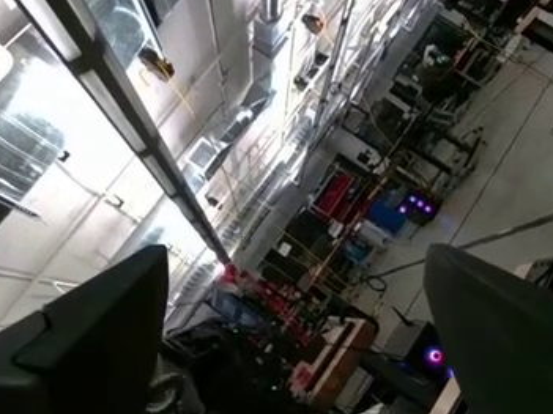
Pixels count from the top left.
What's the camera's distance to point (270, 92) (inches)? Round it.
roughly 214in

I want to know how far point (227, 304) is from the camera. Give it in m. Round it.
roughly 3.49m

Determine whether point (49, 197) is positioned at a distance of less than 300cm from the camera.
no

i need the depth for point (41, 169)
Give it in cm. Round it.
roughly 288cm

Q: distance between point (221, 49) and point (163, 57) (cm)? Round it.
roughly 136cm

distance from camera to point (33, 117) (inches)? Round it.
roughly 105in

